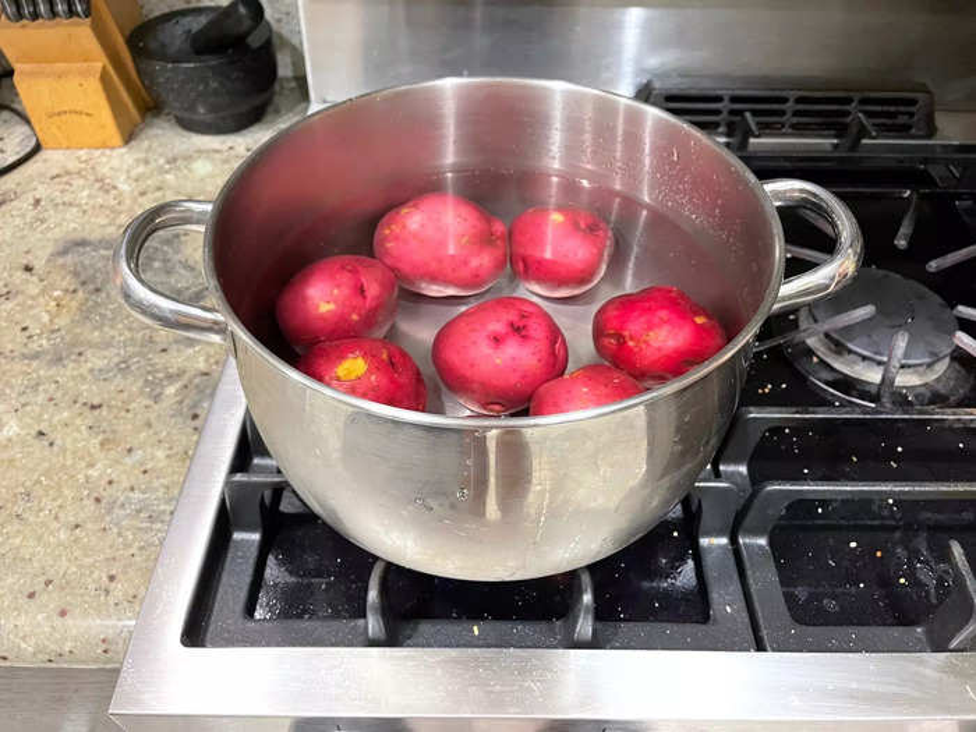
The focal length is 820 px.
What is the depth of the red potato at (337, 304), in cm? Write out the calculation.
Edges: (276, 303), (396, 303)
Actual size ≈ 8.2 cm
Size in pixels = 396 - 276 = 120 px
Depth = focal length * actual size / size in pixels = 820 * 8.2 / 120 = 56.0 cm
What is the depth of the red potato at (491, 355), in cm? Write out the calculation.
Edges: (431, 355), (568, 355)
Actual size ≈ 8.6 cm
Size in pixels = 568 - 431 = 137 px
Depth = focal length * actual size / size in pixels = 820 * 8.6 / 137 = 51.5 cm
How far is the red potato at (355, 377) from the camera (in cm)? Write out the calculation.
Edges: (301, 359), (427, 391)
Actual size ≈ 7.7 cm
Size in pixels = sqrt((427 - 301)^2 + (391 - 359)^2) = 130 px
Depth = focal length * actual size / size in pixels = 820 * 7.7 / 130 = 48.6 cm
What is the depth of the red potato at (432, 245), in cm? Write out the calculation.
Edges: (372, 247), (508, 247)
Actual size ≈ 10.0 cm
Size in pixels = 508 - 372 = 136 px
Depth = focal length * actual size / size in pixels = 820 * 10.0 / 136 = 60.3 cm
